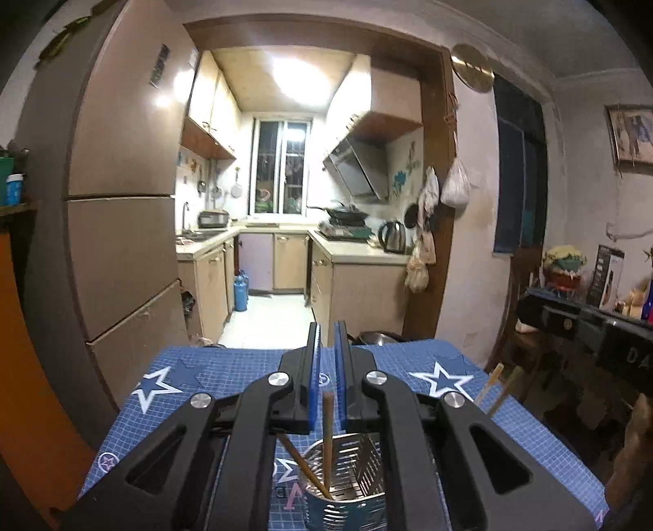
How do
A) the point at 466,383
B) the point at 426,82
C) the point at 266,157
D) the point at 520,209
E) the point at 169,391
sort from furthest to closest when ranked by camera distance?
the point at 266,157 > the point at 520,209 > the point at 426,82 > the point at 466,383 > the point at 169,391

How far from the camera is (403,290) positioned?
155.9 centimetres

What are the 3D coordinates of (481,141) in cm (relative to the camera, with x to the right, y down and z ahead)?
(89.5, -75.1, 111.2)

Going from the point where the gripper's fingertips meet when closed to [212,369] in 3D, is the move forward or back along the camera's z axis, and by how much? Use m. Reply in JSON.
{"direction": "forward", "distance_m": 0.351}

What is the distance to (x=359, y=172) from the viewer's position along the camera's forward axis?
2.12 meters

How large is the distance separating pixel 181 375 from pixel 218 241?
1.57 m

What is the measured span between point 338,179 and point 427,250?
6.968 feet

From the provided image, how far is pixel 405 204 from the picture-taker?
5.639 feet

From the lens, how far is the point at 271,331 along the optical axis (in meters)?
2.13

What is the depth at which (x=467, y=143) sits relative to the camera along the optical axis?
3.602ft

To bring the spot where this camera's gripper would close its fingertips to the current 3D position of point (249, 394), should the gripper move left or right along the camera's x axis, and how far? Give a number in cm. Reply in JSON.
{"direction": "left", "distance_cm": 2.5}

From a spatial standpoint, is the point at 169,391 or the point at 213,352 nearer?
the point at 169,391

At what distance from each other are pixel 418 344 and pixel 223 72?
8.369 ft

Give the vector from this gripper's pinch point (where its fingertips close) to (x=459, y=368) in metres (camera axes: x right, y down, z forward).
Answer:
(0.320, 0.204, 0.386)

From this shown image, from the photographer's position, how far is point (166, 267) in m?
0.82

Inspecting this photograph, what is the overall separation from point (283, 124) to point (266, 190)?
3.161ft

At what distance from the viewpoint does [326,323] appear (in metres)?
1.65

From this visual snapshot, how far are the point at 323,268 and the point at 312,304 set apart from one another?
2.572 ft

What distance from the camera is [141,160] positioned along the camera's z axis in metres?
0.57

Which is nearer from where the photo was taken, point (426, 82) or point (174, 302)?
point (174, 302)

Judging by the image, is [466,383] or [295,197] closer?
[466,383]

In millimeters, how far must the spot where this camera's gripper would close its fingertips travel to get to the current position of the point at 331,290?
1364

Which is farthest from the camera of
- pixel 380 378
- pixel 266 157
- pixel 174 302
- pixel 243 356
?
pixel 266 157

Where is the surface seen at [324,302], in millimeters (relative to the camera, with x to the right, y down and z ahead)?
(-26, 225, 1749)

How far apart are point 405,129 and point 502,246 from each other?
41.01 inches

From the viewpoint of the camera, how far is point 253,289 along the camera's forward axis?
290.3 cm

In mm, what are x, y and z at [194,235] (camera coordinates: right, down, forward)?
(-1191, -312, 2005)
